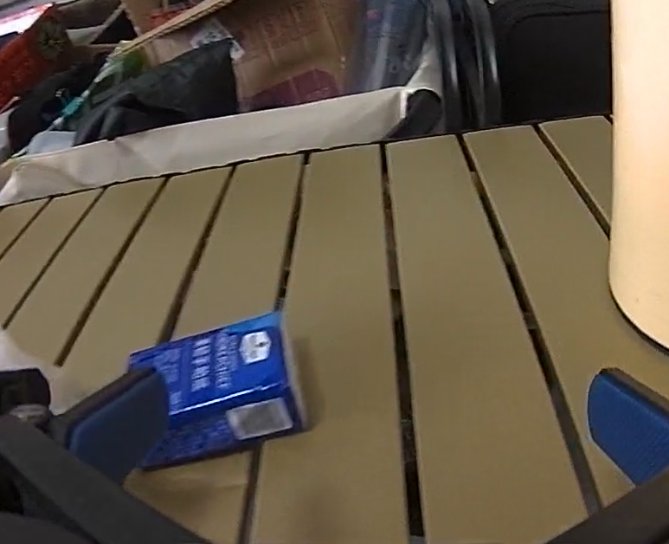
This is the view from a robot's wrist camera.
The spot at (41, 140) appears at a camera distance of 59.3 cm.
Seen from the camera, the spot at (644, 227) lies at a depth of 23.3 cm.
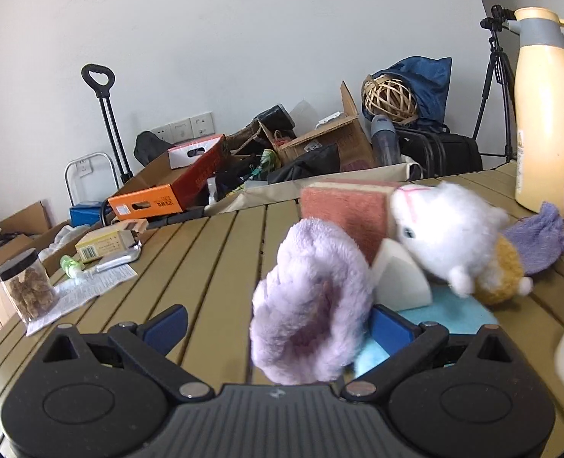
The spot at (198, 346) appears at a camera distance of 22.0 cm.
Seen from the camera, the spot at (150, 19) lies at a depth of 84.1 cm.
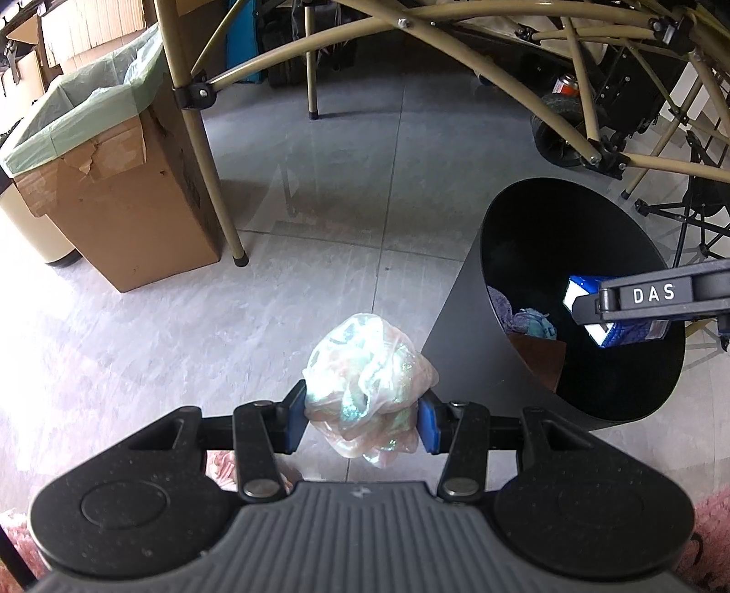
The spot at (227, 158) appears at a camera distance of 64.6 cm.
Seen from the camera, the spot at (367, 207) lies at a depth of 59.1 cm.
